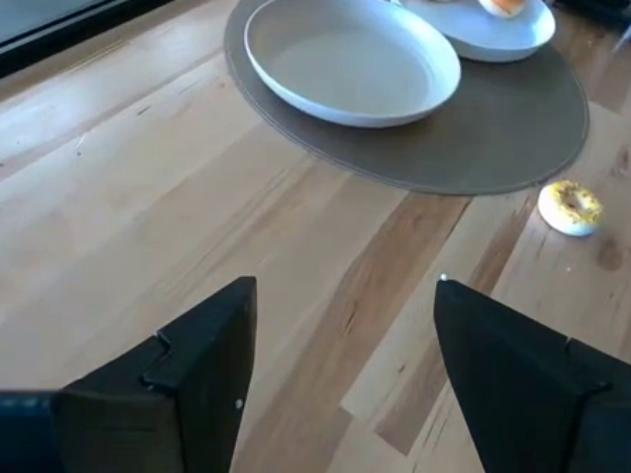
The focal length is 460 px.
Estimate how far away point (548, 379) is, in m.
0.07
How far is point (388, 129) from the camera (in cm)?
40.6
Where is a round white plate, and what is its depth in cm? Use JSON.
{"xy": [353, 58], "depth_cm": 44.9}
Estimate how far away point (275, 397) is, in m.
0.26
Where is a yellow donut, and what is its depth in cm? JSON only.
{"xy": [569, 205], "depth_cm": 35.9}
